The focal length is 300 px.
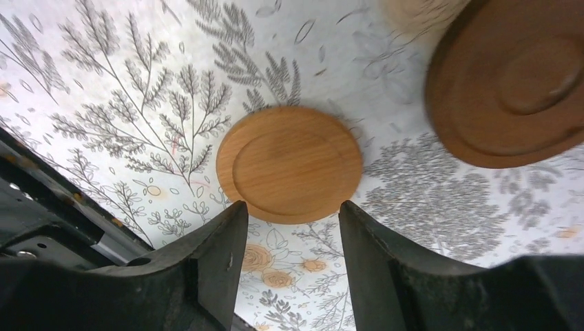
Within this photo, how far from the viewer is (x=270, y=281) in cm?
27.5

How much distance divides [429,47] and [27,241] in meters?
0.302

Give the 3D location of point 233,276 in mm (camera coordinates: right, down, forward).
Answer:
(-24, 42, 115)

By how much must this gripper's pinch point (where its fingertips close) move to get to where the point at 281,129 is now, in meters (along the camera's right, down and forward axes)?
(-0.007, -0.040, 0.016)

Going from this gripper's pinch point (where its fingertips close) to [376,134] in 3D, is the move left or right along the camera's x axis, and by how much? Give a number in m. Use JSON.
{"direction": "right", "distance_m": 0.048}

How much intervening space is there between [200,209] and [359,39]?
152 millimetres

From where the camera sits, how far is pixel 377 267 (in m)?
0.081

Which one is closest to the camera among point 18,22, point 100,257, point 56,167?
point 18,22

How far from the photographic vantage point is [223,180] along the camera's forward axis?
186mm

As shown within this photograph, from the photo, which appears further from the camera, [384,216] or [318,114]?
[384,216]

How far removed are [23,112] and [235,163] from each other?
4.66 inches

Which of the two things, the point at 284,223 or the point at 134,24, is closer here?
the point at 134,24

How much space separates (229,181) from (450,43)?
13.9 cm

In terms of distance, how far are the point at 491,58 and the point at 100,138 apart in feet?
0.697

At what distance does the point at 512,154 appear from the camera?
0.564 ft

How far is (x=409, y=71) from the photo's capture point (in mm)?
150

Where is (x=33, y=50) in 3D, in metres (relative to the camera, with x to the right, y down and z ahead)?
(-0.126, -0.057, 0.142)

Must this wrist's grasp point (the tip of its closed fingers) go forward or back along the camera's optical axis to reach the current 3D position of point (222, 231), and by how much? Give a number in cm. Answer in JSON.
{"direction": "back", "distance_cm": 4.9}

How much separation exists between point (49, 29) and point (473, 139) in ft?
0.724

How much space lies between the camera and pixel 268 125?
163 millimetres

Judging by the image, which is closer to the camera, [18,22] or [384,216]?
[18,22]

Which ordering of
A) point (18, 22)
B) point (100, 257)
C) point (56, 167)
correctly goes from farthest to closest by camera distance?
point (100, 257) > point (56, 167) > point (18, 22)

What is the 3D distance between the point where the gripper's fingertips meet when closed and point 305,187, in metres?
0.045

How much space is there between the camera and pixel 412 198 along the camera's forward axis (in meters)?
0.209

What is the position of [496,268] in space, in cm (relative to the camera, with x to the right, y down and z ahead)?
(2.6, 1.3, 3.8)

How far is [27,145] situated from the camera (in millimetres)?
175

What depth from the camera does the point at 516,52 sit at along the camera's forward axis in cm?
13.8
